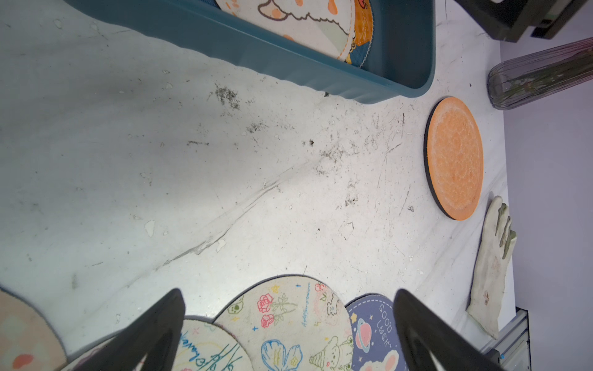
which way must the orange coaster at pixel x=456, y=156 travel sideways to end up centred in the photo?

Left.

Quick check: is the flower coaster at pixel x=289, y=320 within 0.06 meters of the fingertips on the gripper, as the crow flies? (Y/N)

N.

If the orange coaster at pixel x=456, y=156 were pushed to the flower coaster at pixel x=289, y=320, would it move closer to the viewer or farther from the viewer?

Closer.

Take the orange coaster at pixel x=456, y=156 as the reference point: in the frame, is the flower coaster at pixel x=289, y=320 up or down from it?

Down.

